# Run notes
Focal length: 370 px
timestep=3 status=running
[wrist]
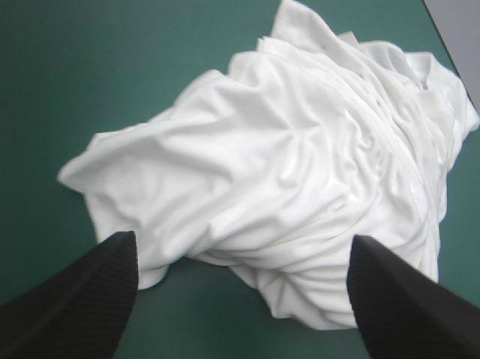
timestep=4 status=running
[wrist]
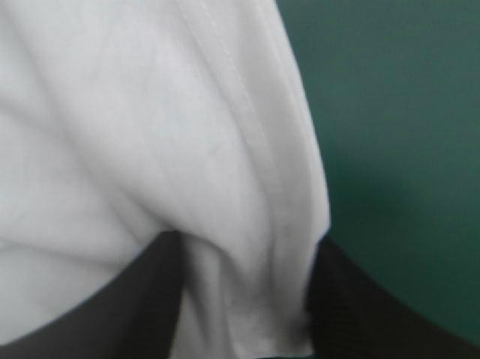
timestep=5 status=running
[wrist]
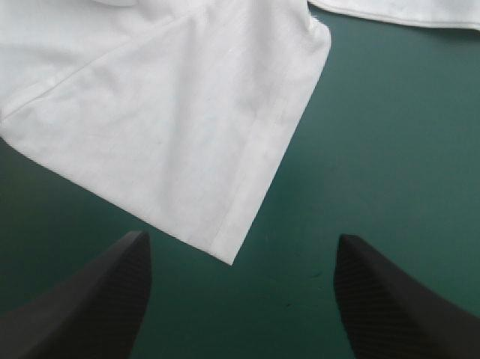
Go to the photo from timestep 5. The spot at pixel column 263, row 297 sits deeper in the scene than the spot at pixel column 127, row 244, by 0.173 m.
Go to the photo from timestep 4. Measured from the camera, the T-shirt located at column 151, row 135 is 0.104 m away.
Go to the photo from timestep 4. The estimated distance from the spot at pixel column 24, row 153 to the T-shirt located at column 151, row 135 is 0.038 m.
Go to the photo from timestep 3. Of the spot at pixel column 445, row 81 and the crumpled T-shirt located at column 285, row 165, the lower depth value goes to the crumpled T-shirt located at column 285, row 165.
